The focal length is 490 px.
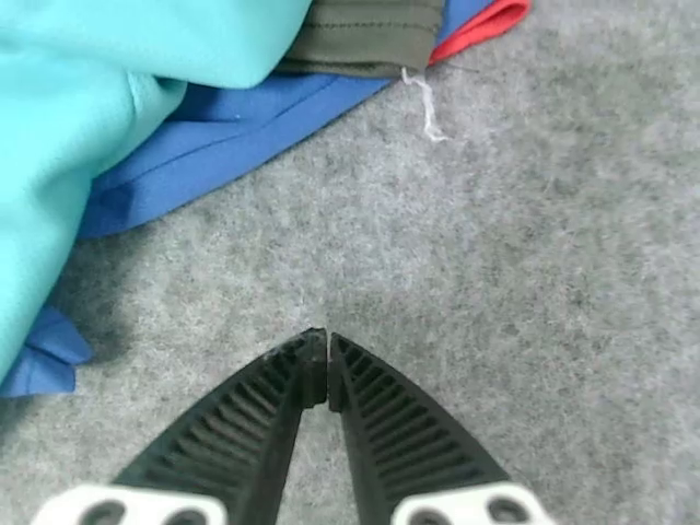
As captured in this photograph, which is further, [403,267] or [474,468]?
[403,267]

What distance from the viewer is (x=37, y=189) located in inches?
4.20

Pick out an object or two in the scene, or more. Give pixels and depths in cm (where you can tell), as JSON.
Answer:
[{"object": "blue shirt", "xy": [220, 137], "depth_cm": 13.4}, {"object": "loose white thread", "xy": [430, 114]}]

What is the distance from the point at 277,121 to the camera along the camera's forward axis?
137 mm

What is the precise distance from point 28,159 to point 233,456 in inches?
3.03

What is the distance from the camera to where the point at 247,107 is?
5.34 inches

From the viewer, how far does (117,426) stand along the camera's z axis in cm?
13.5

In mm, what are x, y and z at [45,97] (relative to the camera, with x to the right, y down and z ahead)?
(-69, -36, 107)

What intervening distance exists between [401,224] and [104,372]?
0.092 meters

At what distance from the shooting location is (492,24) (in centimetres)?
14.1

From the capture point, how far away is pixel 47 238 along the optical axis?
0.110m

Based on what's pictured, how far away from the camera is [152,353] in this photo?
0.136 meters

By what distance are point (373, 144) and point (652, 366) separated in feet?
0.323

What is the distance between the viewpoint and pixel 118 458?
0.440 ft

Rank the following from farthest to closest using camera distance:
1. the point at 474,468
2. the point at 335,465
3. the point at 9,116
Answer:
the point at 335,465, the point at 9,116, the point at 474,468

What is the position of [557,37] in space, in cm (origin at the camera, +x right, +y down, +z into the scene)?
(5.7, -6.5, 14.3)

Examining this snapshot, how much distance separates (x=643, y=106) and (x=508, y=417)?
9.6cm

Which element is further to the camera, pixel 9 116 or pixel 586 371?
pixel 586 371
